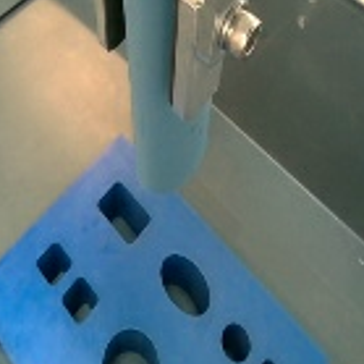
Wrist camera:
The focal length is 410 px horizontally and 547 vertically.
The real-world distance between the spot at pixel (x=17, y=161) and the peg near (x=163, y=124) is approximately 31.9 centimetres.
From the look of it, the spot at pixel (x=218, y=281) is 34.9 centimetres from the camera.
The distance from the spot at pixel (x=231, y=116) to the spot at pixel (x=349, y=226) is 14.9 centimetres.
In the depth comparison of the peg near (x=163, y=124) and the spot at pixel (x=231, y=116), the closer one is the peg near (x=163, y=124).
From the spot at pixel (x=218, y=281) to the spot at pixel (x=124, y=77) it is 23.5 centimetres.
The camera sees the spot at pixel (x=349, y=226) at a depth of 44.0 centimetres.
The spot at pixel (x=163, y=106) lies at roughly 14.7 centimetres from the camera.
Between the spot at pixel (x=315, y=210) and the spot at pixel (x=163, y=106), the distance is 33.7 centimetres.
